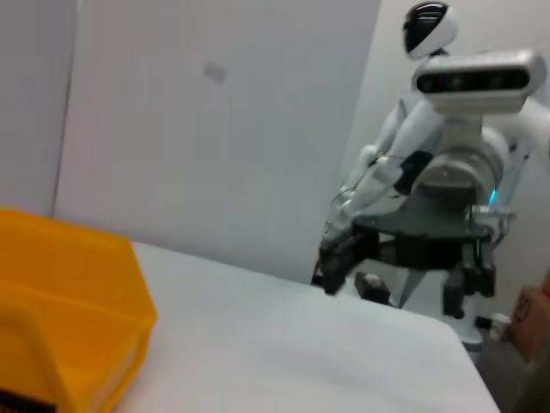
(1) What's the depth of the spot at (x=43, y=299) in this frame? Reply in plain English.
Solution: Somewhere near 16.7 inches.
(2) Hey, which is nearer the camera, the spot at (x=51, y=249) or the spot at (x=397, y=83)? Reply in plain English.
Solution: The spot at (x=51, y=249) is closer.
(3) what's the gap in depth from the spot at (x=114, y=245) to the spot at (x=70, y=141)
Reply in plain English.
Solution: Roughly 14.3 inches.
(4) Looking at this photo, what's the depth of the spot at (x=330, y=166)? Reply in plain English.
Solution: Its depth is about 29.9 inches.
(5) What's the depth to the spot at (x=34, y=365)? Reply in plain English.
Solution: It's roughly 11.6 inches from the lens.
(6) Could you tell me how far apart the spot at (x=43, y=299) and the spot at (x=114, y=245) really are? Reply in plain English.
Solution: I'd say 3.0 inches.
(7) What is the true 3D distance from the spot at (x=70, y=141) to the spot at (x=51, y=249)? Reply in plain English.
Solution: About 15.8 inches apart.
